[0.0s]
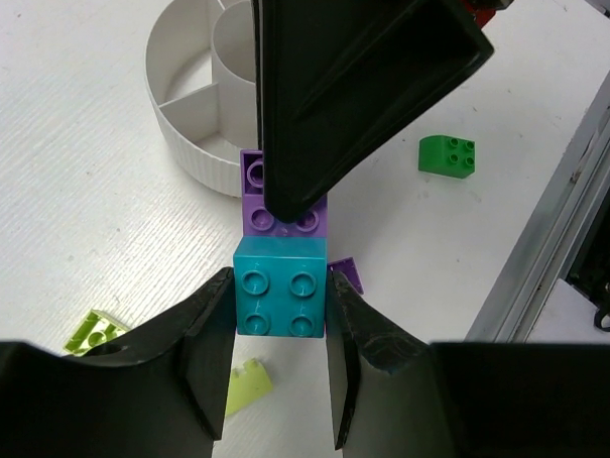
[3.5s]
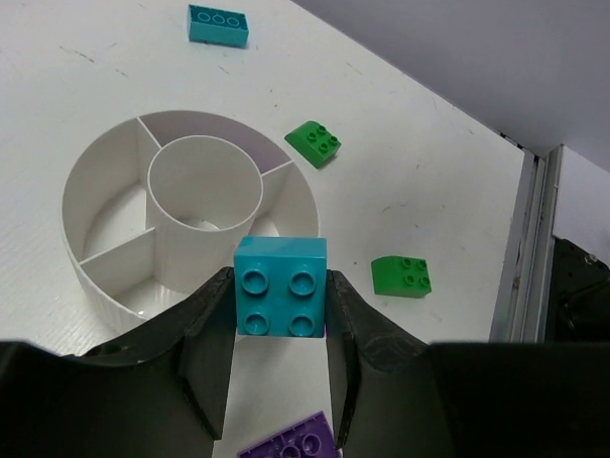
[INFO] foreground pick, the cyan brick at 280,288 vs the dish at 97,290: The cyan brick
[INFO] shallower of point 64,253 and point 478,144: Point 64,253
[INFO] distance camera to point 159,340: 3 inches
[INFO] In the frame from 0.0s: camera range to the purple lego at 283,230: 6 inches
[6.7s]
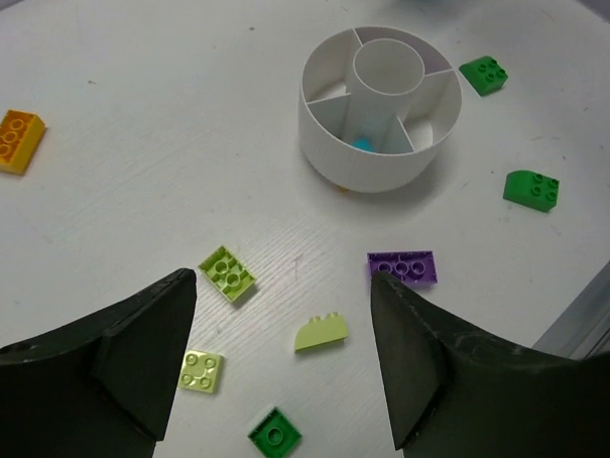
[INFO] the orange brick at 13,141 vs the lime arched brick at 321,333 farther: The orange brick
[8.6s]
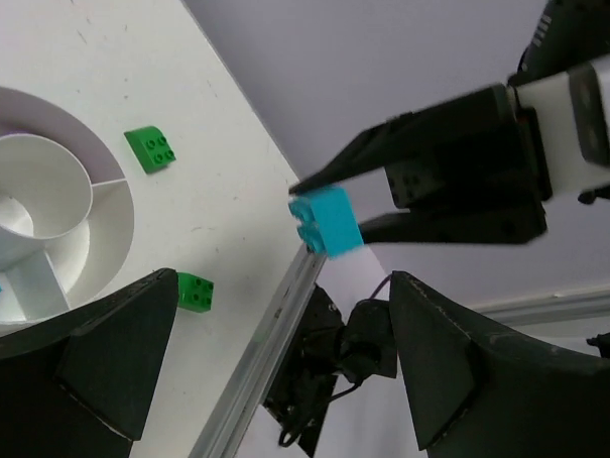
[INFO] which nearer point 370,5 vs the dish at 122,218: The dish at 122,218
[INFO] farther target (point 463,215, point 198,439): Point 198,439
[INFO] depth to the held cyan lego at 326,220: 8 inches
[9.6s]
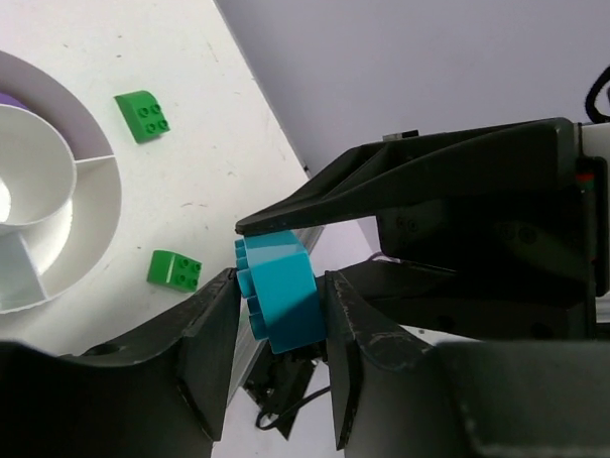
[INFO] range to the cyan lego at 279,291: 5 inches
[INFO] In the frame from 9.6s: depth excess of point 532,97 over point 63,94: 11 inches
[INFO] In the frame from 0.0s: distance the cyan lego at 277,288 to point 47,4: 15 inches
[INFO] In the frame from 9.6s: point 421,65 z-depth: 21 inches
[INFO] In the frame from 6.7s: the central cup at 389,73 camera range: 15 inches
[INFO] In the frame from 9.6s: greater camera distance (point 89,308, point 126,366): Point 89,308
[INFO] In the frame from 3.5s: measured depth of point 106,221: 11 inches
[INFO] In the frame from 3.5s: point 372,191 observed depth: 16 inches
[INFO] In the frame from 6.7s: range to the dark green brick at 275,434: 13 inches
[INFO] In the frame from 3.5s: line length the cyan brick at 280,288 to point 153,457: 3 inches
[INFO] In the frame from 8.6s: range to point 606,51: 9 inches
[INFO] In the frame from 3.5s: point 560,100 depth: 21 inches
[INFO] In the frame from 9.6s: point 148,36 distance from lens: 17 inches
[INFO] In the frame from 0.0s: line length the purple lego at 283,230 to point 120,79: 11 inches
